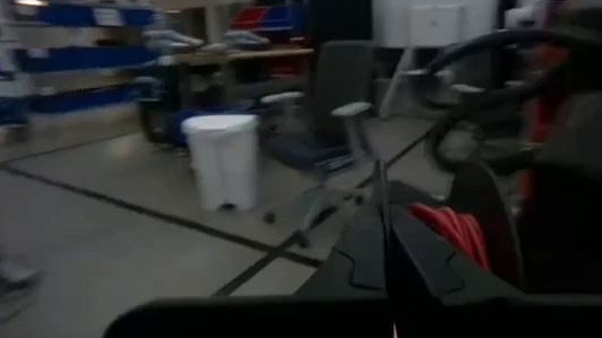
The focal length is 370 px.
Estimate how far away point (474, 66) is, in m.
3.092
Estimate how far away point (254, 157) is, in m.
2.459
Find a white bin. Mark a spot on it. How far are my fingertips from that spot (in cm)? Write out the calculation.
Where the fingertips would meet: pixel (389, 223), depth ≈ 11.0 cm
White bin: pixel (221, 135), depth ≈ 229.0 cm
Ahead = object depth - fingertip depth = 229.0 - 11.0 = 218.0 cm
Right of the fingertips ≈ -85.0 cm
Down from the fingertips ≈ -17.0 cm
Straight-line distance = √(ahead² + right² + down²) = √(218.0² + (-85.0)² + (-17.0)²) = 234.6 cm
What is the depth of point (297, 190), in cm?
277.2
